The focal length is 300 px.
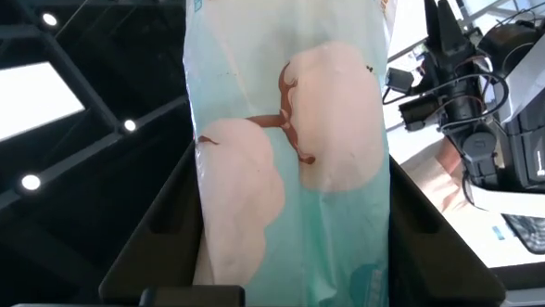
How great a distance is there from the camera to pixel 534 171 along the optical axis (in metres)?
0.574

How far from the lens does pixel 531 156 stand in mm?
563

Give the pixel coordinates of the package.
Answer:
[291, 127]

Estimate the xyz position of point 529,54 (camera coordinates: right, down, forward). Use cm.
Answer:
(37.8, -14.7, 46.3)

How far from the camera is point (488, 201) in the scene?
0.622 meters

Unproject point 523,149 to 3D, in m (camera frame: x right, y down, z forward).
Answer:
(0.451, -0.007, 0.562)

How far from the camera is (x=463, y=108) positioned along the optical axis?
0.533 meters

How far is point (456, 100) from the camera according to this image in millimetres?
530

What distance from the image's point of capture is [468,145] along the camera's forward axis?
57.2 centimetres

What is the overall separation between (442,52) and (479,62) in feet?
0.229

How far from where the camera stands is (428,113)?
55.5 centimetres

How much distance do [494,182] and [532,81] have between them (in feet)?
0.721

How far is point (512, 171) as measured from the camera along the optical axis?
0.593 metres

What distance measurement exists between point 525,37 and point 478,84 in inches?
3.31
